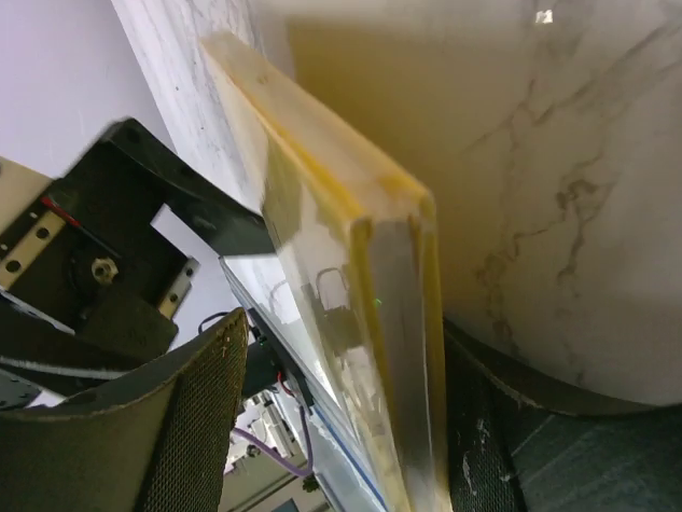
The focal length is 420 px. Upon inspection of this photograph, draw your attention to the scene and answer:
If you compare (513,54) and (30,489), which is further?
(513,54)

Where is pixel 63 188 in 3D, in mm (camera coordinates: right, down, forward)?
(-135, -33, 202)

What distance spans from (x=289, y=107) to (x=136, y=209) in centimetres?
15.7

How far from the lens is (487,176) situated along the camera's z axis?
0.094 metres

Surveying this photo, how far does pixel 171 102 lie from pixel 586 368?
492 millimetres

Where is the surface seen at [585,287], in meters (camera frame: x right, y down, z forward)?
(0.049, 0.006, 0.083)

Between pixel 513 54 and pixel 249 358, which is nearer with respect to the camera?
pixel 513 54

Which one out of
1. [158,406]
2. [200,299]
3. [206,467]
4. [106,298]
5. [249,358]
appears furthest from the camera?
[200,299]

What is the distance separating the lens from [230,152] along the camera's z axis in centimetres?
31.7

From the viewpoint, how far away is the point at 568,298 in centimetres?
8.9

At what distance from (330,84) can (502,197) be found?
7.5cm

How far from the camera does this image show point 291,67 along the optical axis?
0.521 feet

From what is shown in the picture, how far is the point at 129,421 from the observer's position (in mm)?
65

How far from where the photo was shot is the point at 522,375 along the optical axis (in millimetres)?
86

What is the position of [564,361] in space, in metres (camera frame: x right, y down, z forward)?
(0.052, 0.025, 0.098)

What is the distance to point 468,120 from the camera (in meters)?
0.092

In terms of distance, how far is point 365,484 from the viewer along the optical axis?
414 mm

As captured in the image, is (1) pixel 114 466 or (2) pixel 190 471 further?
(2) pixel 190 471

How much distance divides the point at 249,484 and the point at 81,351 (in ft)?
17.176

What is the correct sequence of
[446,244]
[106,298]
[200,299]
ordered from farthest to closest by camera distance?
[200,299] > [106,298] > [446,244]

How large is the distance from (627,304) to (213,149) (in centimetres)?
35.3

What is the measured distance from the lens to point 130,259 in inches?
9.03

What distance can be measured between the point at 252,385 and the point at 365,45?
1.590 ft
